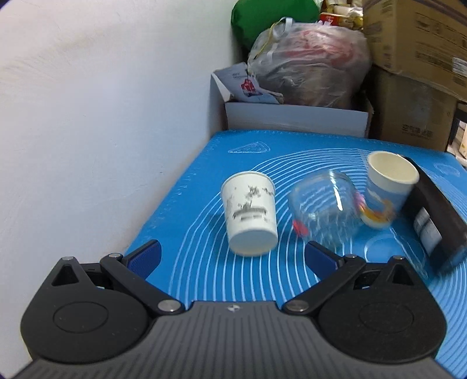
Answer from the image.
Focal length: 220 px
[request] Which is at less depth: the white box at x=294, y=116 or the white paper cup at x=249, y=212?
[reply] the white paper cup
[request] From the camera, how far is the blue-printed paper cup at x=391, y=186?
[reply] 19.7 cm
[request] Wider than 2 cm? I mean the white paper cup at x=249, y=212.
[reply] yes
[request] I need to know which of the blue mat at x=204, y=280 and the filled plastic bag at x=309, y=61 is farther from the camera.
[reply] the filled plastic bag
